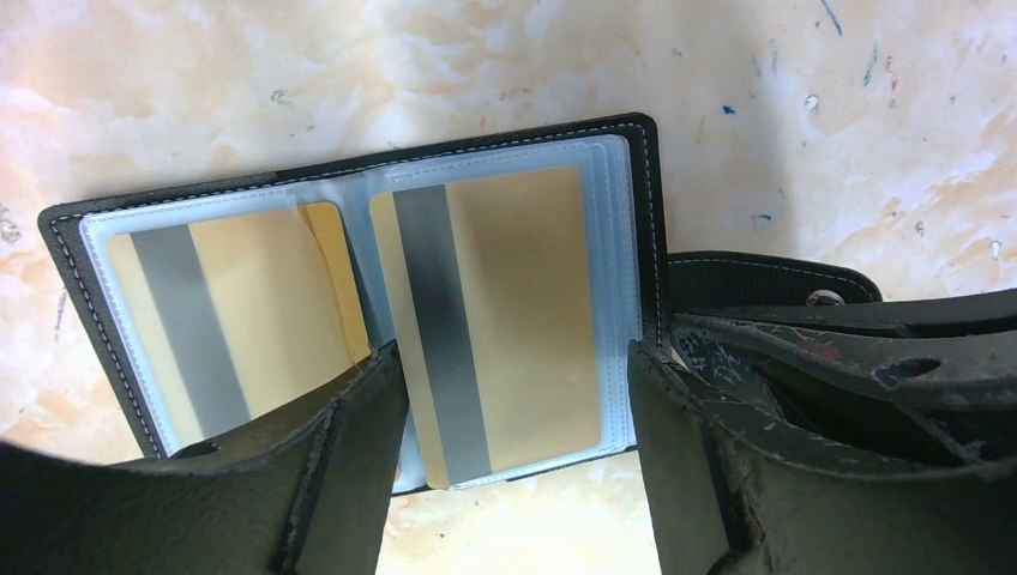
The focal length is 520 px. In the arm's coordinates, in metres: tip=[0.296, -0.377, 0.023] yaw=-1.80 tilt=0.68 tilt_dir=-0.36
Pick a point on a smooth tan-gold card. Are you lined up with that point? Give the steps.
Smooth tan-gold card: at (481, 238)
Going straight down, the gripper lands at: (516, 354)
Offset right in the image ≈ -0.010 m
Offset up in the image ≈ 0.035 m
Image right, in the arm's axes = (cos(yaw), sin(yaw)) = (cos(-1.80), sin(-1.80)) = (-0.227, -0.974)
Image up, in the arm's axes = (-sin(yaw), cos(yaw)) = (0.974, -0.227)
Move = offset right × image right + offset up × image up = -0.010 × (-0.227, -0.974) + 0.035 × (0.974, -0.227) = (0.036, 0.002) m
New position = tip + move = (0.296, -0.377) + (0.036, 0.002) = (0.332, -0.375) m
Length of the move = √(0.036² + 0.002²) = 0.036 m
Lined up (within 0.02 m)? 0.036 ≥ 0.02, so no
